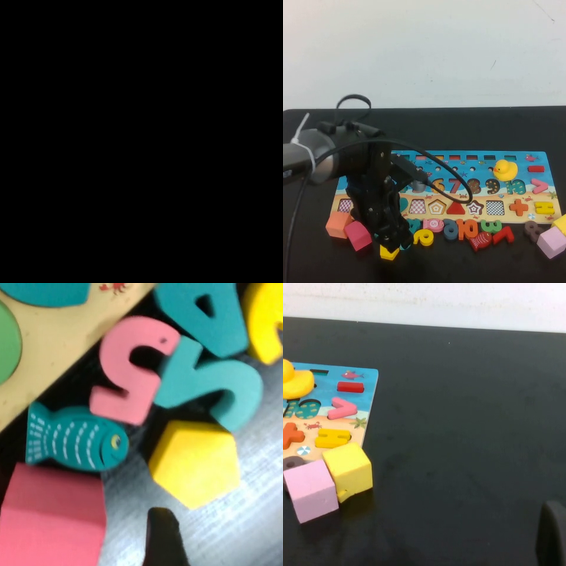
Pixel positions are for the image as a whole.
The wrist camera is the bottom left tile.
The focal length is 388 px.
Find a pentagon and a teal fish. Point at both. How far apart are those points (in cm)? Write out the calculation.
Pentagon: pixel (194, 463), depth: about 15.3 cm
Teal fish: pixel (75, 438), depth: about 14.8 cm
Gap in the image plane: about 4.7 cm
Depth gap = 15.3 - 14.8 = 0.5 cm
Distance = sqrt(gap in the image plane^2 + depth gap^2) = sqrt(4.7^2 + 0.5^2) = 4.7 cm
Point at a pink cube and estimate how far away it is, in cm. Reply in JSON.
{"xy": [49, 529], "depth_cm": 13.4}
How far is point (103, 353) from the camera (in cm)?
13.9
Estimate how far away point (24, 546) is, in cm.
13.6
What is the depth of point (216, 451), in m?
0.152
